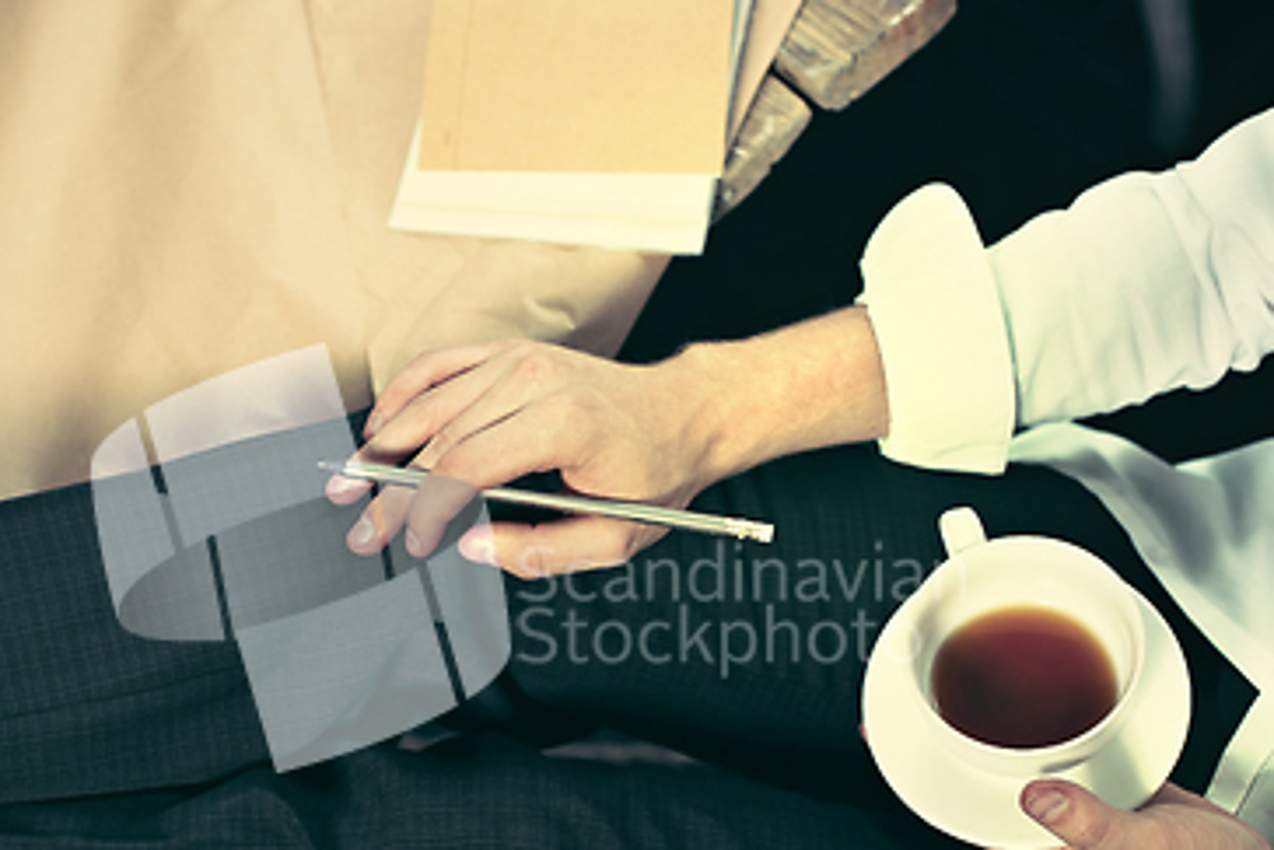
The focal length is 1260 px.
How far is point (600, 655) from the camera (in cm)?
54.4
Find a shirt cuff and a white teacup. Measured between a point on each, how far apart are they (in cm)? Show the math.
Shirt cuff: pixel (939, 337), depth ≈ 53.0 cm
White teacup: pixel (1016, 589), depth ≈ 47.0 cm
Offset across the image ≈ 10.5 cm
Depth offset = 53.0 - 47.0 = 6.0 cm
Straight-line distance = sqrt(offset across the image^2 + depth offset^2) = sqrt(10.5^2 + 6.0^2) = 12.1 cm
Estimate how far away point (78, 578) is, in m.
0.48
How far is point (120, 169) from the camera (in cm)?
54.6
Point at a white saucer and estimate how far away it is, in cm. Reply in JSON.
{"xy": [999, 795], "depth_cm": 45.2}
